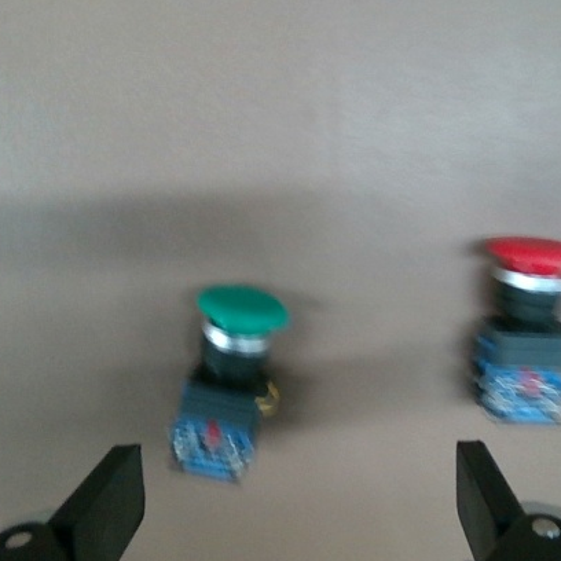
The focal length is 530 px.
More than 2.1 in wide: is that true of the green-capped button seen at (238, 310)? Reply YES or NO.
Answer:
NO
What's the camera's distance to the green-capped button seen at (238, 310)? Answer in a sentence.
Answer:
From the look of it, the green-capped button seen at (238, 310) is 8.5 in from the camera.
